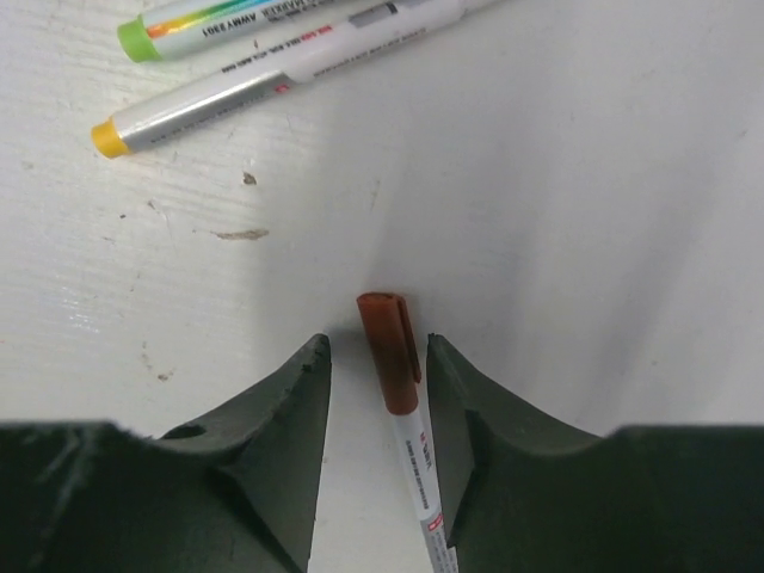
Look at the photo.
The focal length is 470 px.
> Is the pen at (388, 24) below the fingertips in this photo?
No.
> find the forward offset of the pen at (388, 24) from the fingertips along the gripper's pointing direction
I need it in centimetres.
Roughly 4.3 centimetres.
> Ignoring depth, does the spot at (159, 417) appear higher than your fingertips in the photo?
No.
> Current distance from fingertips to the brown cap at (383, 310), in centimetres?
Around 1.6 centimetres, I'd say.
